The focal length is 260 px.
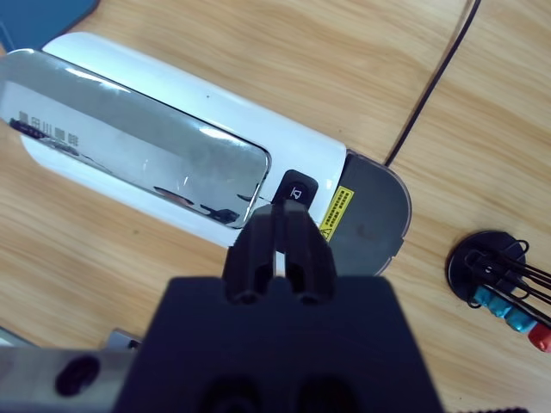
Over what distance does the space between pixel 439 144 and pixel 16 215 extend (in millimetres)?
636

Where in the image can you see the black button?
(297, 189)

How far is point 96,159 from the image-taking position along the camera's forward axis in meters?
0.146

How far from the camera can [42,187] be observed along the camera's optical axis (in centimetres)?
37.9

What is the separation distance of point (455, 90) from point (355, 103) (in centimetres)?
12.7

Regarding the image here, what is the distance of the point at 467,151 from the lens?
341mm

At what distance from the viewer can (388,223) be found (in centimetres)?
19.6

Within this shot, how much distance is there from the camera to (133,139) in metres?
0.140

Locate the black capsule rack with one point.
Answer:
(499,279)

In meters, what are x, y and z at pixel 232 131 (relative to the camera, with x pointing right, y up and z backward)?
(-0.028, 0.049, -0.144)

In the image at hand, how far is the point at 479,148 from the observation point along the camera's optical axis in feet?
1.113

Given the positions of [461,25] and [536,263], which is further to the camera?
[536,263]

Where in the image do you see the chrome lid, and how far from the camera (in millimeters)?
(130, 142), 141 millimeters

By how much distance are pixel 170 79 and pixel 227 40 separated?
9.31 inches

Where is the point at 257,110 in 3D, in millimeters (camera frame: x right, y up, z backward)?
(-15, 66, -157)

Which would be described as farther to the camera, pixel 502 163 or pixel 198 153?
pixel 502 163

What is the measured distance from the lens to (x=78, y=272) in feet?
1.316

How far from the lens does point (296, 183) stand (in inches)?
5.56

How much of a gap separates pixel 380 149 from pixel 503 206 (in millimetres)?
190

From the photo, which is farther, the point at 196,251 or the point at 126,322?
the point at 126,322
